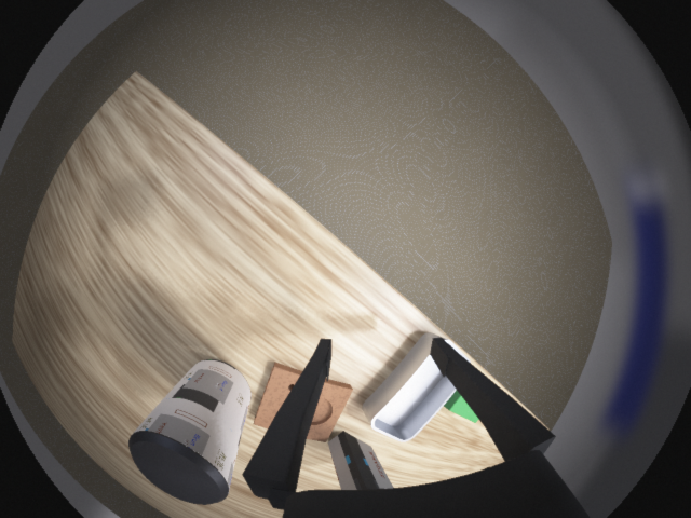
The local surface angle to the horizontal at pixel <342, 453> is 90°.
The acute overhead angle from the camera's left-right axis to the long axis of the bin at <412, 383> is 48°.
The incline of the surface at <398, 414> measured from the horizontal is 0°.
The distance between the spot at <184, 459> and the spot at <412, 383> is 0.22m.
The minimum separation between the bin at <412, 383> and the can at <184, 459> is 0.11m.
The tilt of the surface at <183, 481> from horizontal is 0°.
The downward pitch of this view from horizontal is 77°.
